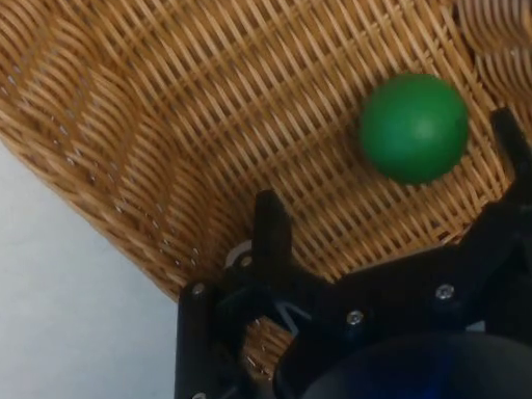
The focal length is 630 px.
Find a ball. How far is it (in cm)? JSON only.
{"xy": [415, 129], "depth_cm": 24.9}
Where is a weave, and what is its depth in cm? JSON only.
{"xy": [182, 115], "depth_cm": 27.4}
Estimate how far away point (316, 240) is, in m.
0.314
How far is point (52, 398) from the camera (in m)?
0.385
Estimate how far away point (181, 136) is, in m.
0.278
